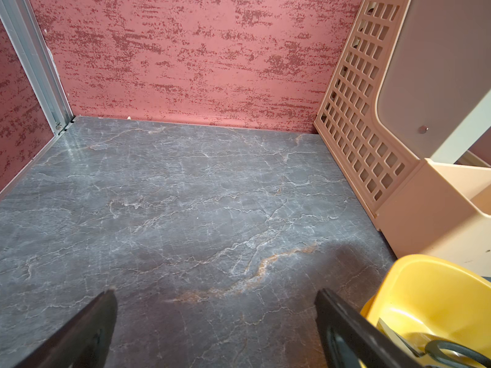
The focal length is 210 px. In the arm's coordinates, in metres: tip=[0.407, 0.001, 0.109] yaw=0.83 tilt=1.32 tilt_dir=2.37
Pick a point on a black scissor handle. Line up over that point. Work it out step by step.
Black scissor handle: at (448, 350)
Spot straight below the gripper: (204, 354)
Offset right in the image ~ 0.195 m
Offset up in the image ~ 0.001 m
Image right, in the arm's axes = (cos(yaw), sin(yaw)) = (cos(0.83), sin(0.83)) = (0.675, 0.738)
Image up, in the arm's axes = (-sin(yaw), cos(yaw)) = (-0.738, 0.675)
Move = offset right * image right + offset up * image up = 0.195 * (0.675, 0.738) + 0.001 * (-0.738, 0.675) = (0.131, 0.145) m
Goal = tip + move = (0.407, 0.001) + (0.131, 0.145) = (0.538, 0.146) m
Length of the move = sqrt(0.131**2 + 0.145**2) = 0.195 m
Lined up before the move (within 0.02 m)? 0.195 >= 0.02, so no
